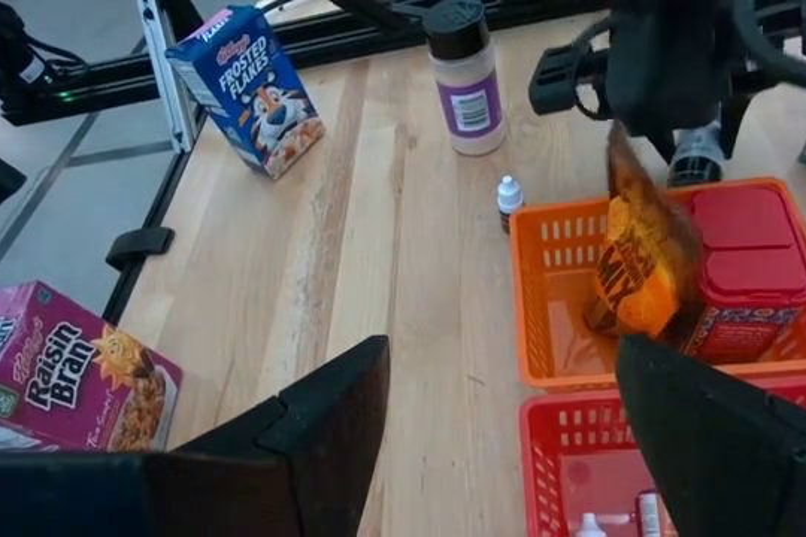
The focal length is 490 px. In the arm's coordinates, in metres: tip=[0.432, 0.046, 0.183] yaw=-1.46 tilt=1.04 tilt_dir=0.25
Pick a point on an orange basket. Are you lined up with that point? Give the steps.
Orange basket: pixel (566, 355)
Where the gripper would land, going straight down: (552, 501)
Gap right in the picture ≈ 0.016 m
Gap up in the picture ≈ 0.089 m
Picture right, in the arm's axes = (cos(yaw), sin(yaw)) = (cos(-1.46), sin(-1.46)) = (0.111, -0.994)
Picture up, in the arm's axes = (-sin(yaw), cos(yaw)) = (0.994, 0.111)
Move = gap right · picture right + gap up · picture up = 0.016 · (0.111, -0.994) + 0.089 · (0.994, 0.111) = (0.090, -0.006) m
Goal = tip + move = (0.432, 0.046) + (0.090, -0.006) = (0.522, 0.040) m
Distance to move = √(0.090² + (-0.006)²) = 0.090 m
Lined up (within 0.02 m)? 0.090 ≥ 0.02, so no
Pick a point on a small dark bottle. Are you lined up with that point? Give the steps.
Small dark bottle: pixel (696, 163)
Where the gripper would land, going straight down: (552, 501)
Gap right in the picture ≈ 0.114 m
Gap up in the picture ≈ 0.195 m
Picture right, in the arm's axes = (cos(yaw), sin(yaw)) = (cos(-1.46), sin(-1.46)) = (0.111, -0.994)
Picture up, in the arm's axes = (-sin(yaw), cos(yaw)) = (0.994, 0.111)
Move = gap right · picture right + gap up · picture up = 0.114 · (0.111, -0.994) + 0.195 · (0.994, 0.111) = (0.206, -0.092) m
Goal = tip + move = (0.432, 0.046) + (0.206, -0.092) = (0.638, -0.046) m
Distance to move = √(0.206² + (-0.092)²) = 0.226 m
Lined up (within 0.02 m)? 0.226 ≥ 0.02, so no
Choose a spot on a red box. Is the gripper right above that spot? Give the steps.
Red box: pixel (758, 284)
Where the gripper would land, going straight down: (552, 501)
Gap right in the picture ≈ 0.100 m
Gap up in the picture ≈ 0.071 m
Picture right, in the arm's axes = (cos(yaw), sin(yaw)) = (cos(-1.46), sin(-1.46)) = (0.111, -0.994)
Picture up, in the arm's axes = (-sin(yaw), cos(yaw)) = (0.994, 0.111)
Move = gap right · picture right + gap up · picture up = 0.100 · (0.111, -0.994) + 0.071 · (0.994, 0.111) = (0.082, -0.092) m
Goal = tip + move = (0.432, 0.046) + (0.082, -0.092) = (0.514, -0.046) m
Distance to move = √(0.082² + (-0.092)²) = 0.123 m
Lined up (within 0.02 m)? 0.123 ≥ 0.02, so no
